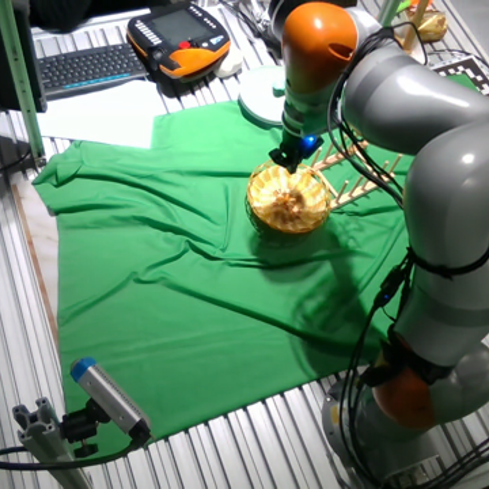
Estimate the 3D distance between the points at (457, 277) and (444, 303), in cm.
5.7
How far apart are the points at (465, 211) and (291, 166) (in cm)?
62.8
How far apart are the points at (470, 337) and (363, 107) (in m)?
0.367
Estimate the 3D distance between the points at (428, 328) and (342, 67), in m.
0.450
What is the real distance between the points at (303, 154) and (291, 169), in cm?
5.6
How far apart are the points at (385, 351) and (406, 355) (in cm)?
4.6
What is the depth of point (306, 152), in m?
1.320
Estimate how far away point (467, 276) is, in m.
0.823
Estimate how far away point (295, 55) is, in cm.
103.1
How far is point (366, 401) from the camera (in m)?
1.017
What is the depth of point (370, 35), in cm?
104.4
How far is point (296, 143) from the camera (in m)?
1.251
